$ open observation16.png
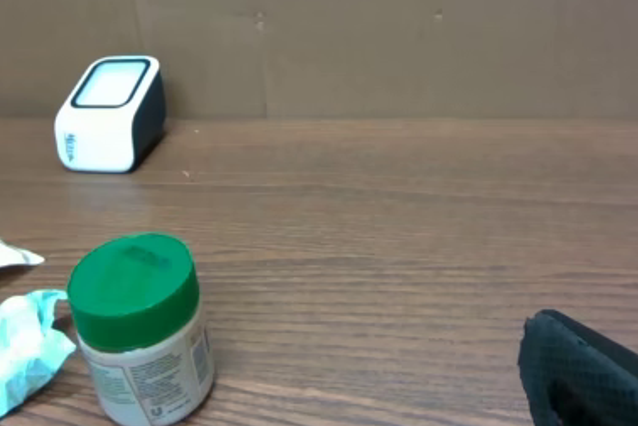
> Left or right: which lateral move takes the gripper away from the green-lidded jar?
right
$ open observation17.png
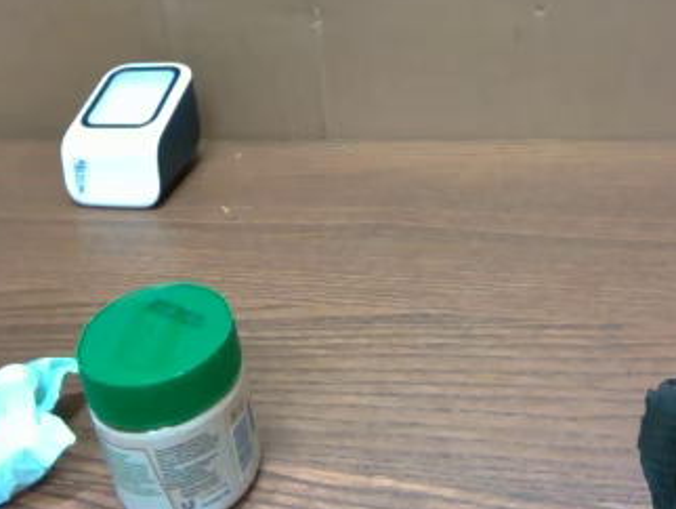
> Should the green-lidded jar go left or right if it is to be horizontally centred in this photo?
right
